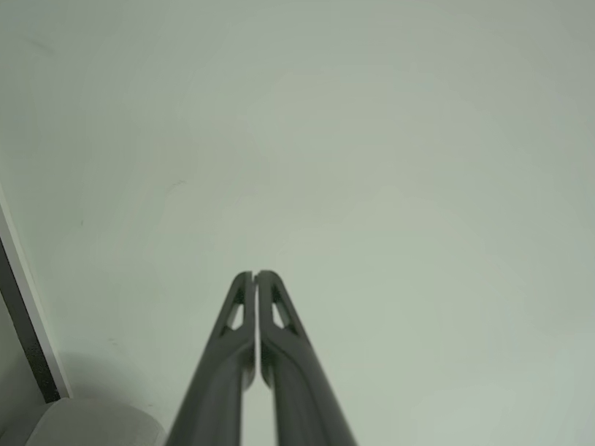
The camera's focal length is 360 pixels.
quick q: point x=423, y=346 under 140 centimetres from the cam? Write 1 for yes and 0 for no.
1
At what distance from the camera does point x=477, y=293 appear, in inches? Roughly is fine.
About 29 inches.
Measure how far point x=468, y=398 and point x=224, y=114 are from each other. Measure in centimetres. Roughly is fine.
~83 centimetres
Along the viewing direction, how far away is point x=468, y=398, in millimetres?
Roughly 851 millimetres.
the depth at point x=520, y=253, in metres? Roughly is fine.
Roughly 0.70 metres.
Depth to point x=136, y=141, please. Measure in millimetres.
The depth is 545 millimetres.
